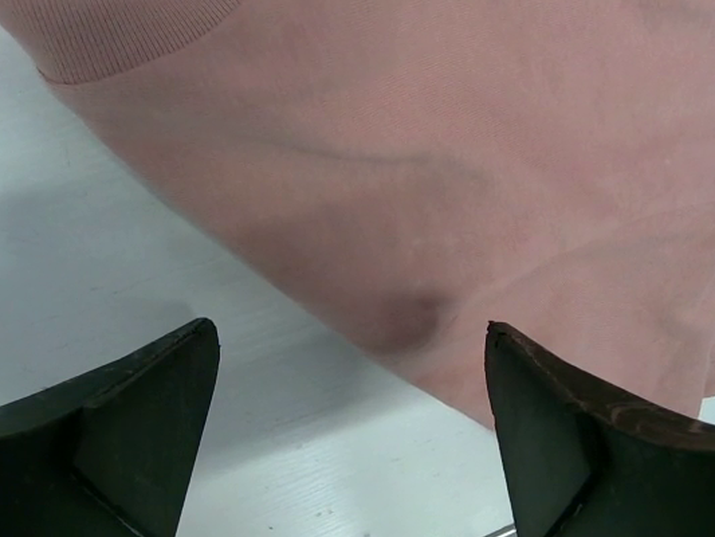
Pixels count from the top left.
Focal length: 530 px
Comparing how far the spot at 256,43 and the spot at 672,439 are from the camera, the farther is the spot at 256,43.
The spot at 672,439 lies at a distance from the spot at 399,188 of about 11.0 centimetres.
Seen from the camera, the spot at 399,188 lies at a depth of 16.2 centimetres.
